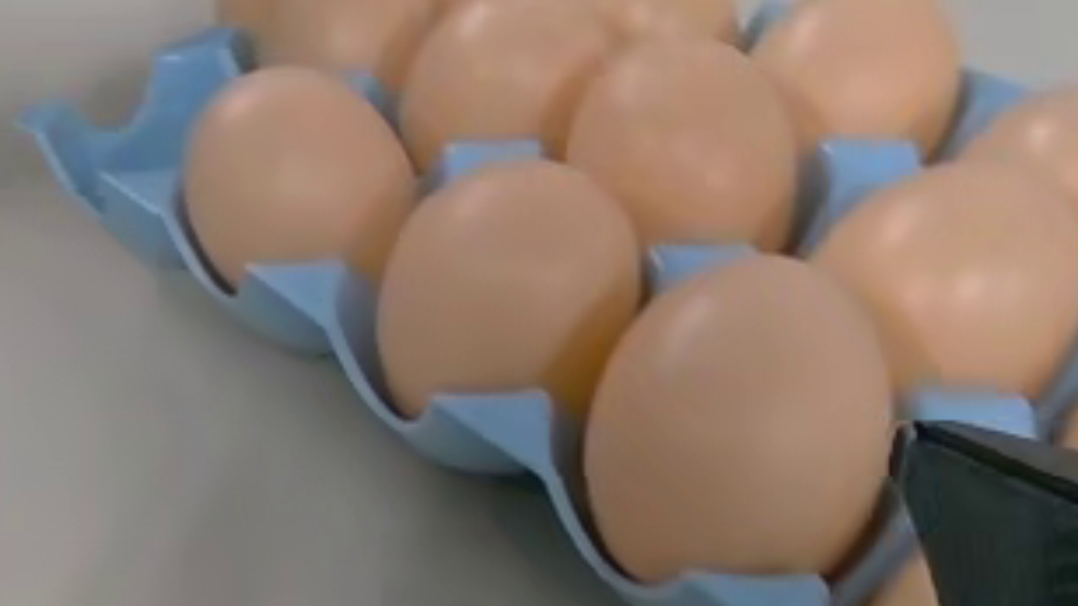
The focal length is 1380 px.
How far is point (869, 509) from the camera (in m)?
0.179
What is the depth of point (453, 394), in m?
0.205
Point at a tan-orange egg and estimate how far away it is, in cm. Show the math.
Location: (299, 173)
Opposite edges: (182, 182), (412, 165)
Apparent span = √((412 - 182)² + (182 - 165)²) = 231 px
True span ≈ 4.1 cm
Distance = focal length · true span / apparent span = 1380 · 4.1 / 231 = 24.5 cm
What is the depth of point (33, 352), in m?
0.273
